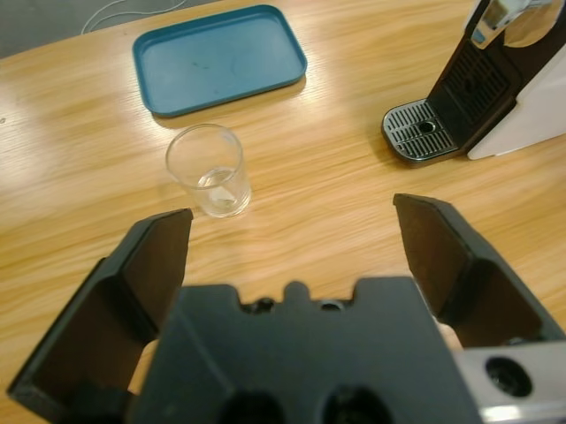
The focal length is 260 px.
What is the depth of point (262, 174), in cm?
33.6
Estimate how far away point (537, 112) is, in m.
0.264
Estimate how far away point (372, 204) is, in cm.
32.4
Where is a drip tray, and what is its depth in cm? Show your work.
Position in the image: (413, 130)
Endpoints: (398, 106), (433, 161)
Size in the image = √((433 − 398)² + (161 − 106)²) = 65 px
True size ≈ 8.6 cm
Distance = focal length × true size ÷ size in the image = 260 × 8.6 ÷ 65 = 34.4 cm
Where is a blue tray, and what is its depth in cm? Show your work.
Position in the image: (215, 59)
Endpoints: (138, 80), (295, 37)
Size in the image = √((295 − 138)² + (80 − 37)²) = 163 px
True size ≈ 24.3 cm
Distance = focal length × true size ÷ size in the image = 260 × 24.3 ÷ 163 = 38.8 cm
